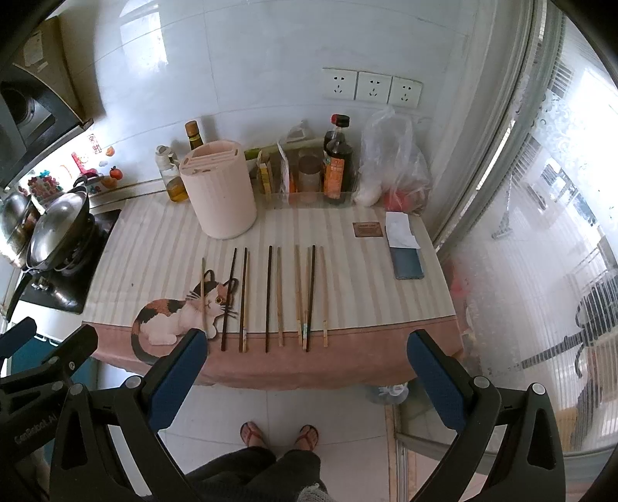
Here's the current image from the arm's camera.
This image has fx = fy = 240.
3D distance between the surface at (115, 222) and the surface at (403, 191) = 90.4 centimeters
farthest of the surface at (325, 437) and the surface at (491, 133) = the surface at (325, 437)
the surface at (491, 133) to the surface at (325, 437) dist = 131.4 centimeters
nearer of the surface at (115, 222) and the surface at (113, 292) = the surface at (113, 292)
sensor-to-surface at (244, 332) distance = 44.4 centimeters
